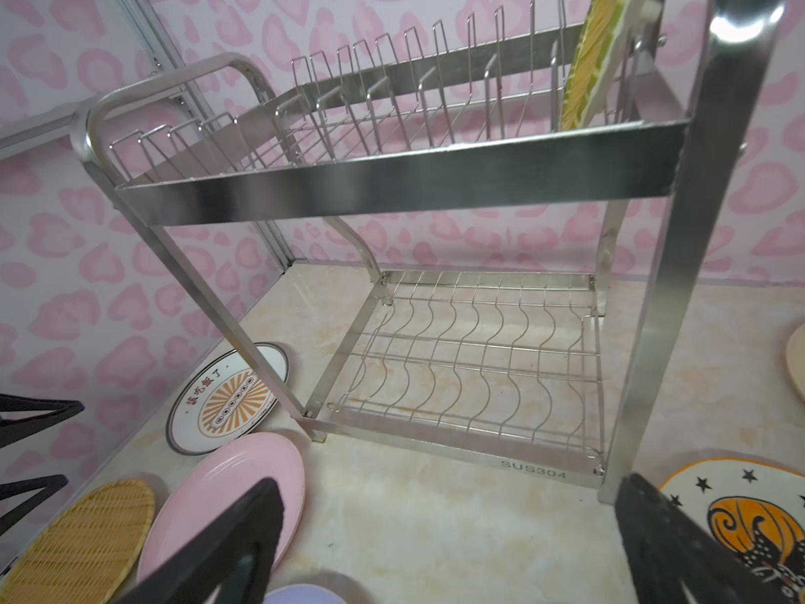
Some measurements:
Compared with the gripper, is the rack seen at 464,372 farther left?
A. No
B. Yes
A.
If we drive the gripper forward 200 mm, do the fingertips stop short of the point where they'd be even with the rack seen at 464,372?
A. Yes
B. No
A.
